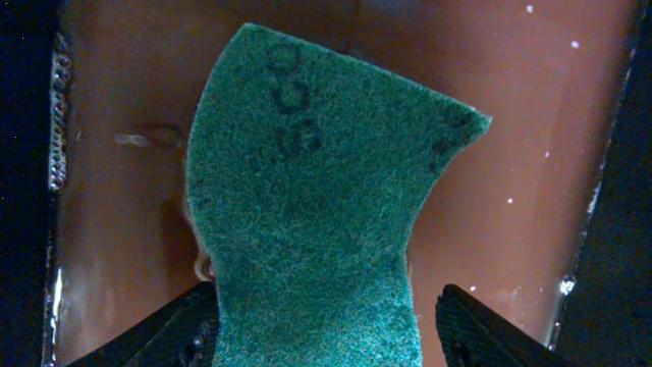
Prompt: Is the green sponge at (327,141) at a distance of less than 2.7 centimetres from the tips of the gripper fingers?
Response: no

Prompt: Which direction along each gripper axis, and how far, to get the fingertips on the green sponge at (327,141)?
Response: right 0.1 centimetres, up 4.6 centimetres and forward 0.7 centimetres

